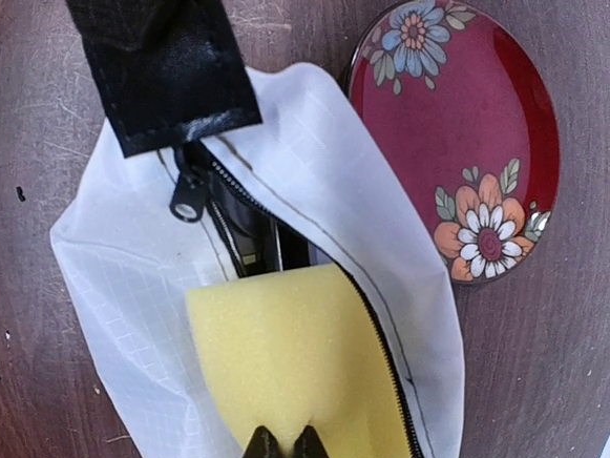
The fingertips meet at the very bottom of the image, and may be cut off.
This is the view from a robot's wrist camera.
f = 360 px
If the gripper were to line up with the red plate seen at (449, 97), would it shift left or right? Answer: Right.
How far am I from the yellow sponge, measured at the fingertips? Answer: Around 2.9cm.
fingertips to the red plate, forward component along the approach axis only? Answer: Around 12.3cm.
